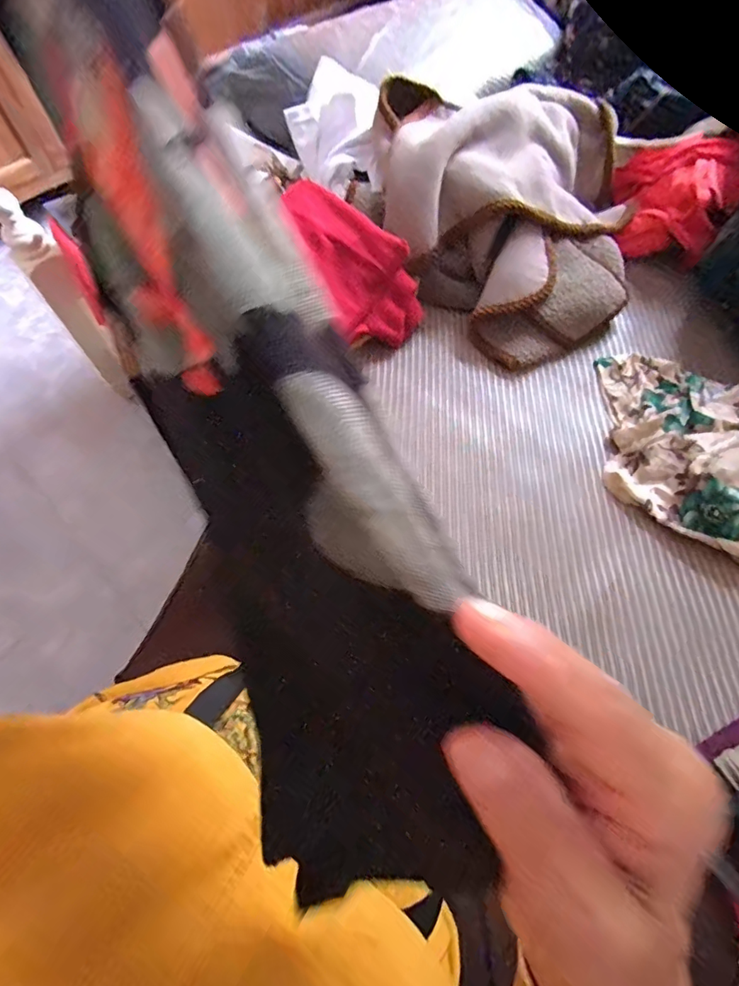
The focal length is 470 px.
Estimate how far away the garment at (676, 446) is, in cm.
55.8
